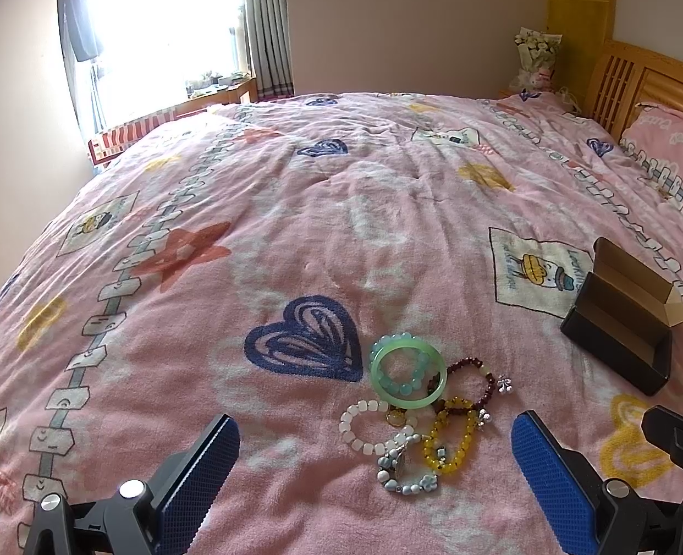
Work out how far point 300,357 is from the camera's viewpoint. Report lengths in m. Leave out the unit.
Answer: 0.336
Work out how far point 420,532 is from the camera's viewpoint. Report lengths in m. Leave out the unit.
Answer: 0.199
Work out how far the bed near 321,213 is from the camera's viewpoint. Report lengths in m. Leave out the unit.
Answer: 0.543
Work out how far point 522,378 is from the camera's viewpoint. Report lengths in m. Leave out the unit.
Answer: 0.297
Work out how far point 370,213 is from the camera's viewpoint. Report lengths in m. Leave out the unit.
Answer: 0.533
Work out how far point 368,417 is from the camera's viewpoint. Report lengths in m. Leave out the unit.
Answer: 0.290
